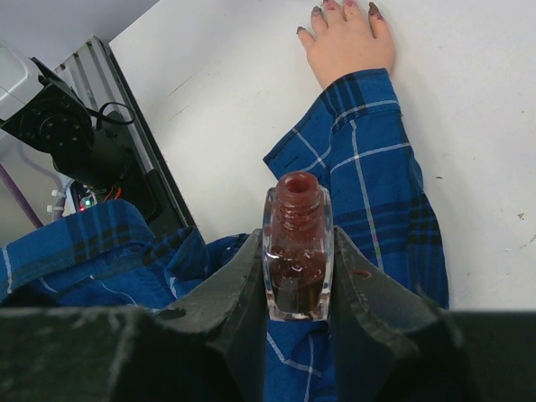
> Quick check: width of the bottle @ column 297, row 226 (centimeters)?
2 cm.
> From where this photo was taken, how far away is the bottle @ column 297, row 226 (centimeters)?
11 cm.
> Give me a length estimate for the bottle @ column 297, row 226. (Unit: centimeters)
5 cm.
